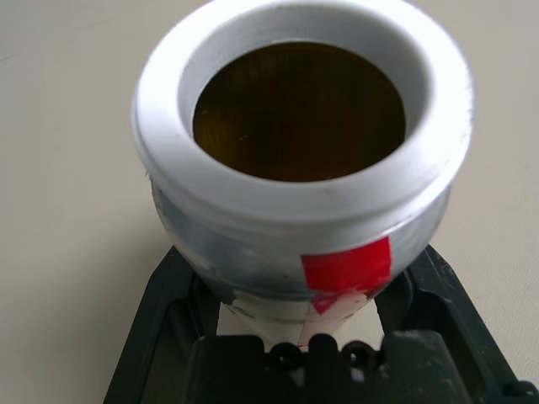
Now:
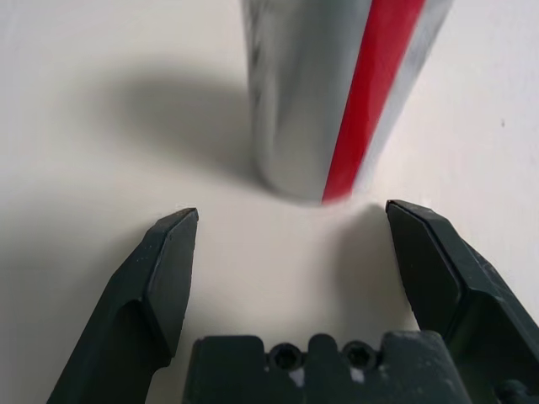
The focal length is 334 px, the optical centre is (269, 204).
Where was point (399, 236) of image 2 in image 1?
out of view
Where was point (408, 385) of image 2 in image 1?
on the gripper
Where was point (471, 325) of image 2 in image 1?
on the gripper
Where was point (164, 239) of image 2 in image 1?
on the gripper
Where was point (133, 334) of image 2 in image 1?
on the gripper
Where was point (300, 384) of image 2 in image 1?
on the gripper
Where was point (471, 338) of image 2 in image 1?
on the gripper
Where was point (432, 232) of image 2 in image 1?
on the gripper
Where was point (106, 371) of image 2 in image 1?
on the gripper
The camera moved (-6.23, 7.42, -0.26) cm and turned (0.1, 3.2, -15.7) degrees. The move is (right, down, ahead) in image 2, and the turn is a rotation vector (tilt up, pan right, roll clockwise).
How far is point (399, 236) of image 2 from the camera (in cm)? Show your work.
Same point in image 1: out of view, so can't triangulate
Depth by eye ≈ 11.5 cm
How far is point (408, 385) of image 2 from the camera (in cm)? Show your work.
Same point in image 1: it moves with the camera, so can't triangulate
Depth by eye ≈ 5.5 cm
